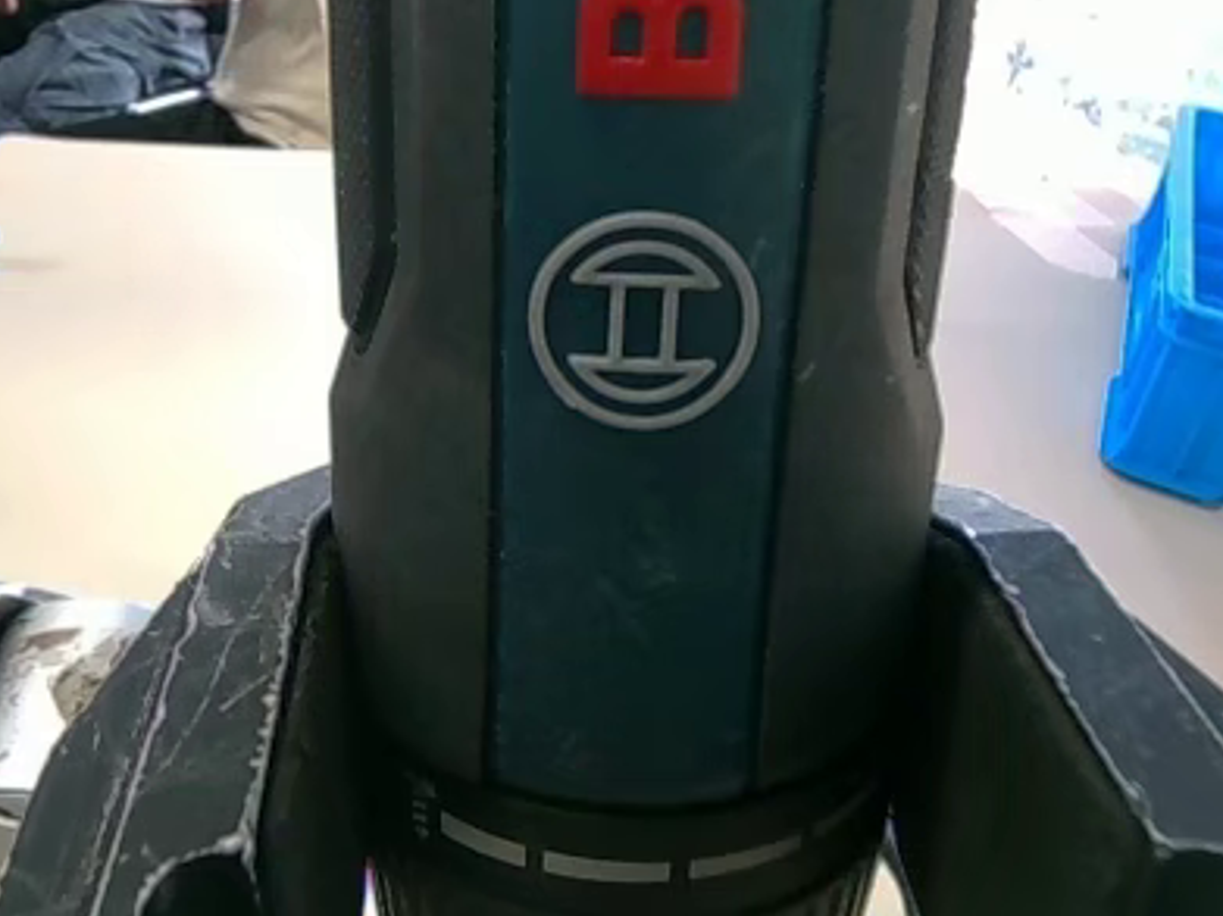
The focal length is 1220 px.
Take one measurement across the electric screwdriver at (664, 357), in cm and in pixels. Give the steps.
Real size ≈ 3.2 cm
Opposite edges: (345, 357), (924, 357)
Size in the image = 924 − 345 = 579 px
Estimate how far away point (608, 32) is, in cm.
5.8
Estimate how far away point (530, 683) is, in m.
0.07
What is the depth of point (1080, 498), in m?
0.47
